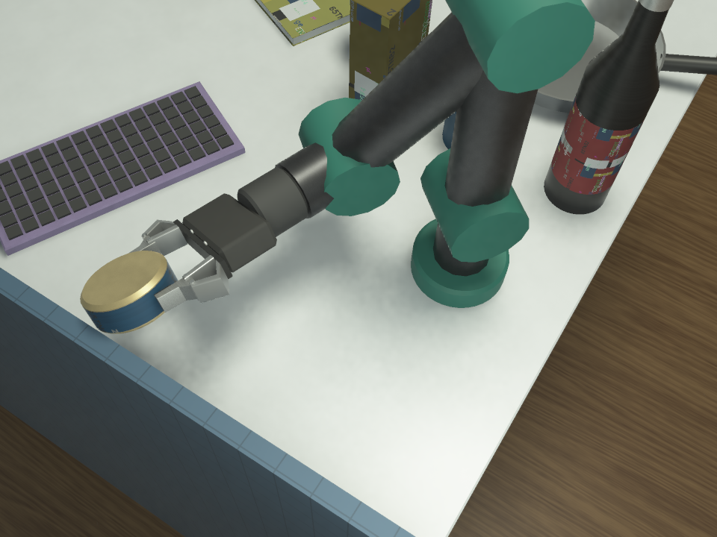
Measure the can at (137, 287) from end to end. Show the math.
True size ≈ 8.2 cm
Edges: (88, 316), (171, 269)
Size in the image = √((171 - 88)² + (316 - 269)²) = 95 px
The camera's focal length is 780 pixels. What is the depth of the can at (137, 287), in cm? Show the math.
Depth = focal length × true size / size in the image = 780 × 8.2 / 95 = 67.3 cm
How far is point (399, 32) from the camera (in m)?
0.873
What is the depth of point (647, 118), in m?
1.016
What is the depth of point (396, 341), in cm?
84.0
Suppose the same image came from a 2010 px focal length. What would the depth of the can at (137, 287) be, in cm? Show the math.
Depth = focal length × true size / size in the image = 2010 × 8.2 / 95 = 173.5 cm
